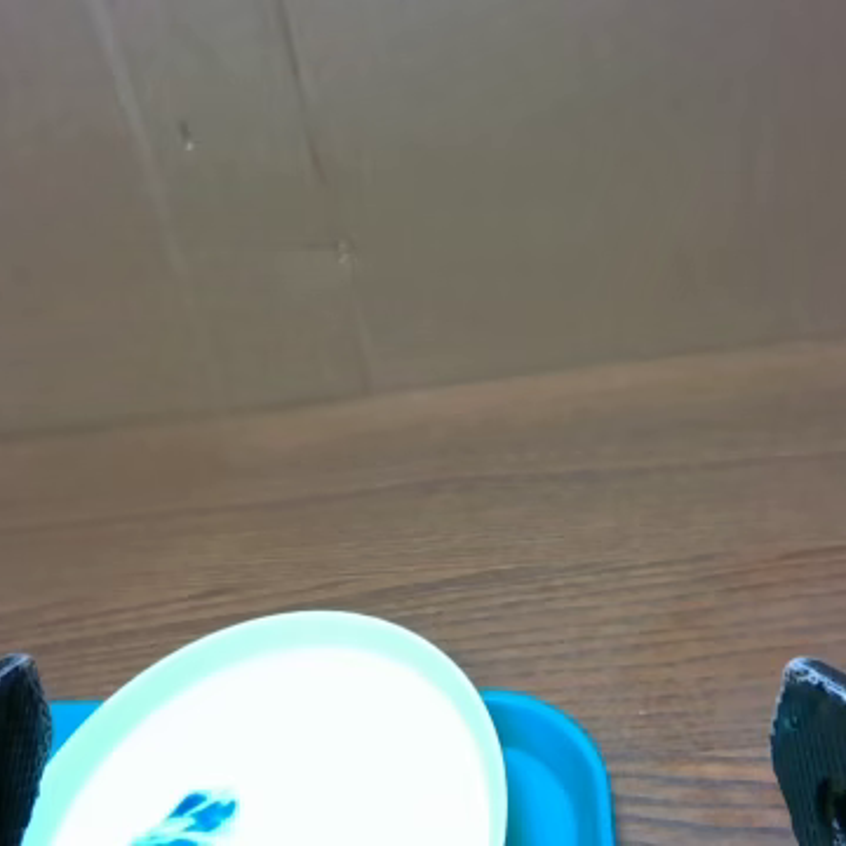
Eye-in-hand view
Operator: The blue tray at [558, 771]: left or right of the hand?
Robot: Right
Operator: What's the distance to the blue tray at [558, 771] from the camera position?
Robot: 11.2in
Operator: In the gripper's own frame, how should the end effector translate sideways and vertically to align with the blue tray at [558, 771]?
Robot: Right 2.2in, down 6.6in
